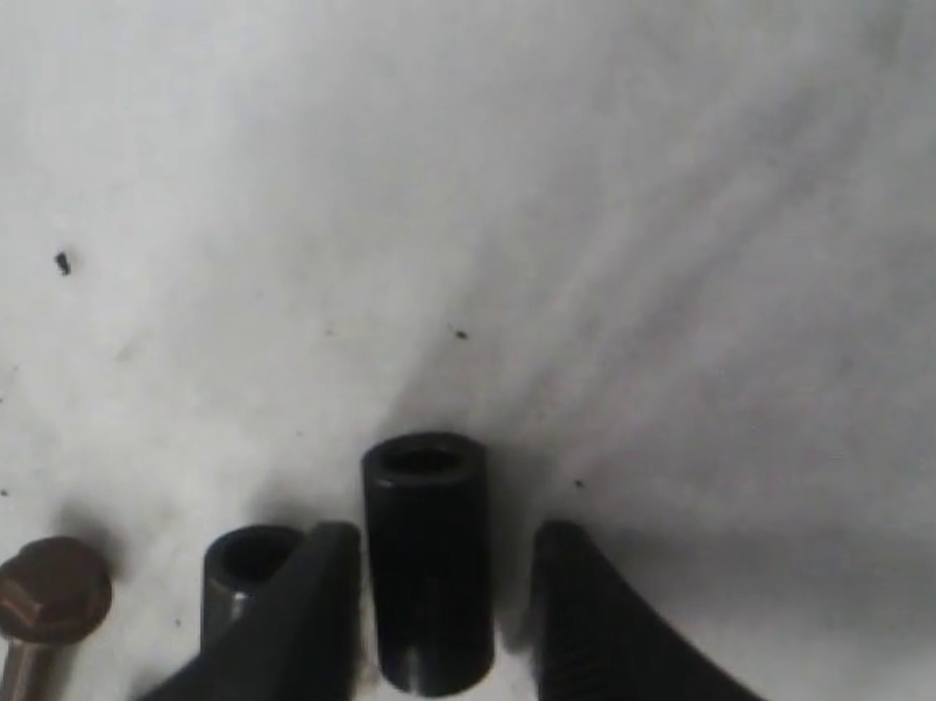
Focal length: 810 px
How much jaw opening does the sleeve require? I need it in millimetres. about 18 millimeters
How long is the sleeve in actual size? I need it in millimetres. about 38 millimeters
